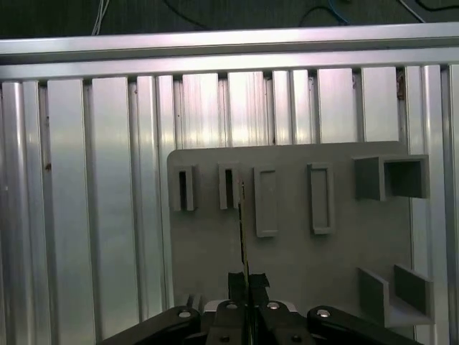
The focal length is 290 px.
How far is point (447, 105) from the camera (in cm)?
25.6
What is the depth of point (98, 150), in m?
0.25
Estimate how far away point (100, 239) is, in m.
0.25
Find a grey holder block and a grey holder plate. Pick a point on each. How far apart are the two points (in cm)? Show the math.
Grey holder block: pixel (383, 176), depth: about 20.8 cm
Grey holder plate: pixel (310, 253), depth: about 24.4 cm
Offset in the image plane: about 7.9 cm
Depth offset = 24.4 - 20.8 = 3.6 cm
Distance = sqrt(offset in the image plane^2 + depth offset^2) = sqrt(7.9^2 + 3.6^2) = 8.7 cm
